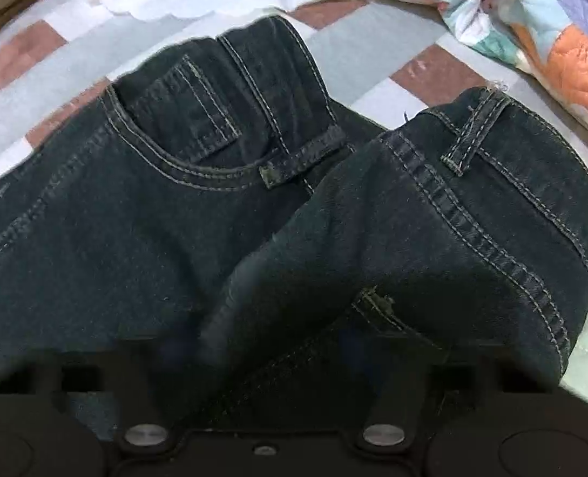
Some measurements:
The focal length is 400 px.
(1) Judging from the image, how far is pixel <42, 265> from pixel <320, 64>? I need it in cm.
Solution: About 20.8 centimeters
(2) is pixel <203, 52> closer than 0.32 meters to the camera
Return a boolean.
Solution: True
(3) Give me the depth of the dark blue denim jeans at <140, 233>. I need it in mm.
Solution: About 174 millimeters
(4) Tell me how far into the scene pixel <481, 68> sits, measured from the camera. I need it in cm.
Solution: About 26.9 centimeters
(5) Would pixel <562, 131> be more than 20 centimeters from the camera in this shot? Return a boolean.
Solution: True
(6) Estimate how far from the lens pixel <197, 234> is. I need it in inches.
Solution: About 7.0 inches
